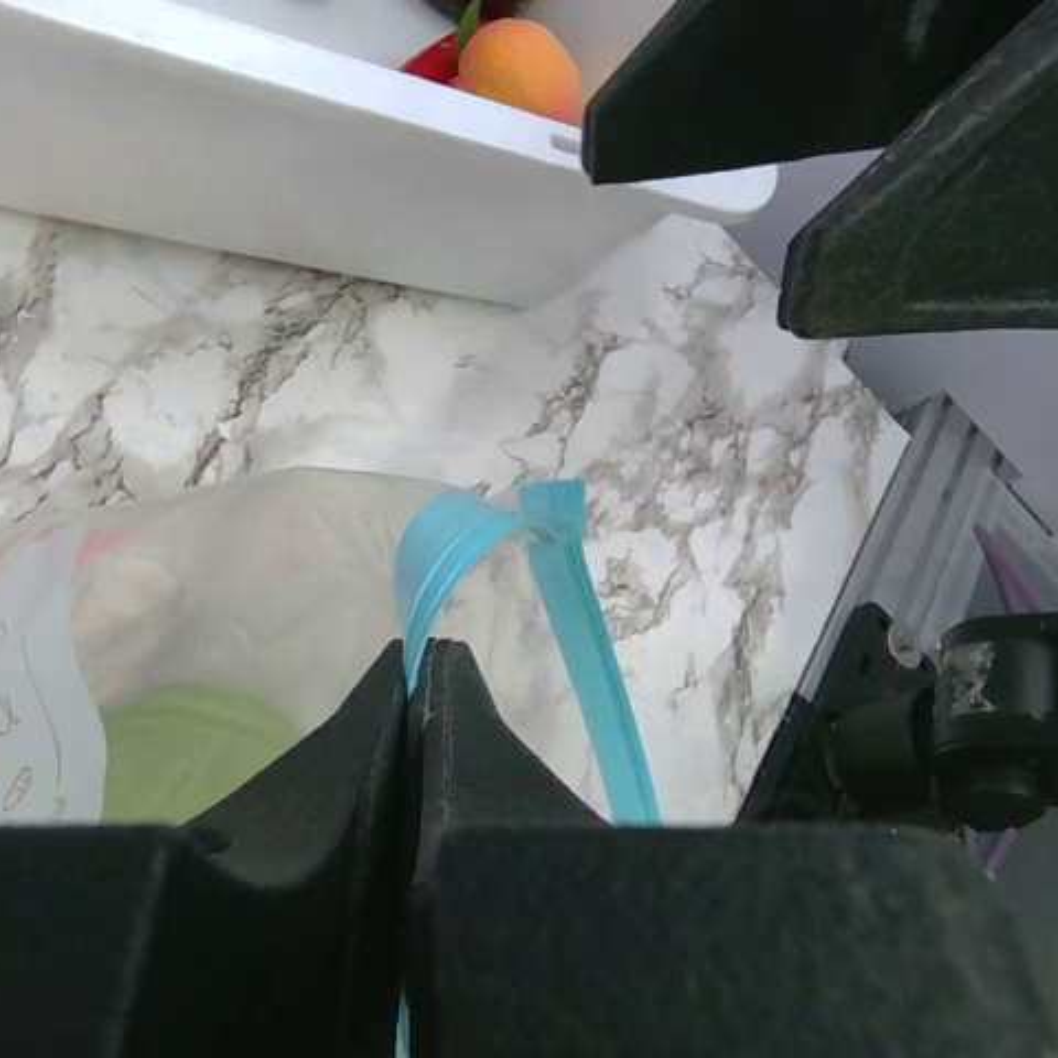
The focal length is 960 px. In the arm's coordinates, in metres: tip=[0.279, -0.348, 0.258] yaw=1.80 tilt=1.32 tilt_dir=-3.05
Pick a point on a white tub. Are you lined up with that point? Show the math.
White tub: pixel (131, 115)
Spot straight below the gripper: (122, 826)
Offset right in the picture: about -0.045 m
Offset up in the picture: about 0.223 m
Picture right, in the arm's axes = (cos(yaw), sin(yaw)) = (cos(1.80), sin(1.80)) = (-0.227, 0.974)
Picture up, in the arm's axes = (-sin(yaw), cos(yaw)) = (-0.974, -0.227)
Move = offset right * picture right + offset up * picture up = -0.045 * (-0.227, 0.974) + 0.223 * (-0.974, -0.227) = (-0.207, -0.094) m
New position = tip + move = (0.279, -0.348) + (-0.207, -0.094) = (0.072, -0.442) m
Distance to move = sqrt((-0.207)^2 + (-0.094)^2) = 0.227 m
Lined up (within 0.02 m)? 0.227 >= 0.02, so no
